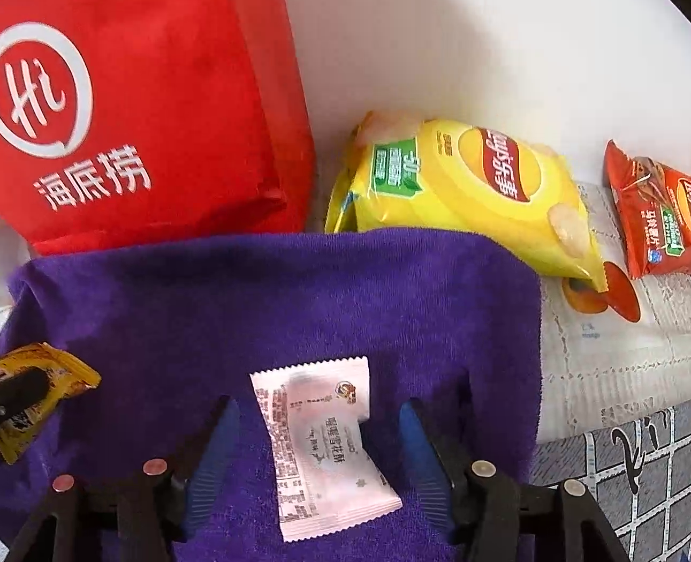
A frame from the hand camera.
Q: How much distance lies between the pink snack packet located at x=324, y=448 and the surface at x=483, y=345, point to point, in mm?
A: 83
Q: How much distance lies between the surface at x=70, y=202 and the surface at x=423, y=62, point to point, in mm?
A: 245
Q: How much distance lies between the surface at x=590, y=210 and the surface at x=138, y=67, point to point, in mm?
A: 329
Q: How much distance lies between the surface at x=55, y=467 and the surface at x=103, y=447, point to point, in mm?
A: 50
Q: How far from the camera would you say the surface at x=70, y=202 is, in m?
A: 0.145
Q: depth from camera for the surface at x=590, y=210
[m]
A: 0.232
